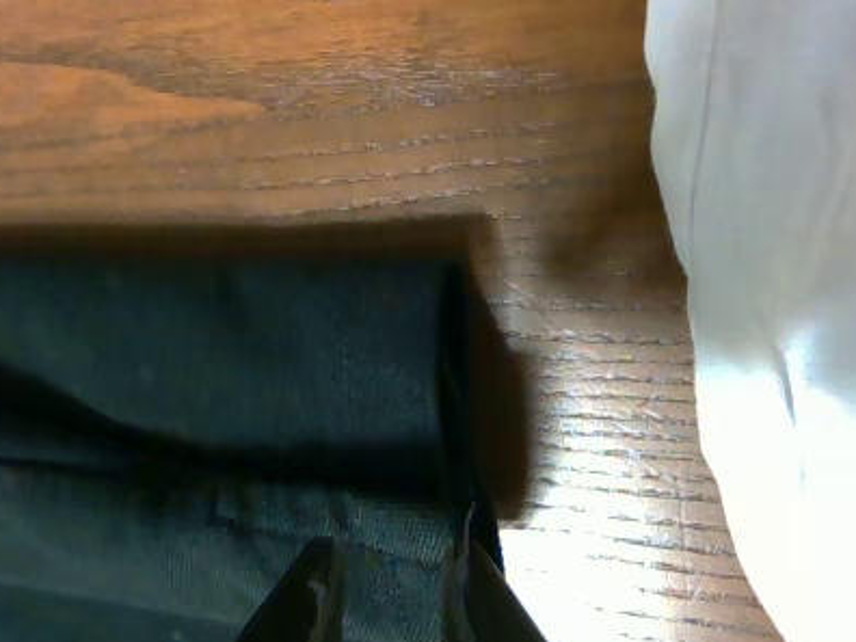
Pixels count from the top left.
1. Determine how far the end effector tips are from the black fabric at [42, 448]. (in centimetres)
12.0
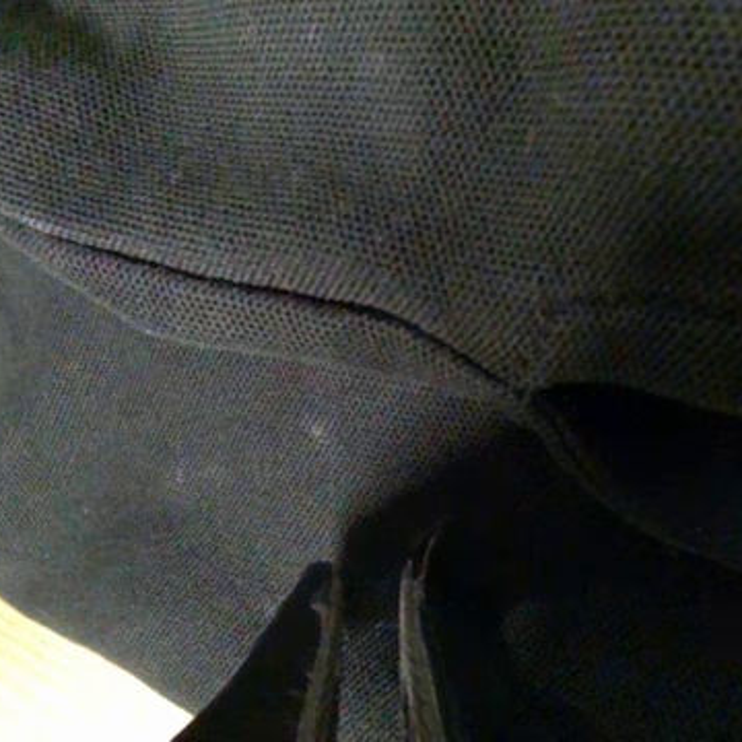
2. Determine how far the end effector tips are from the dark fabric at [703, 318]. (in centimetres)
5.9
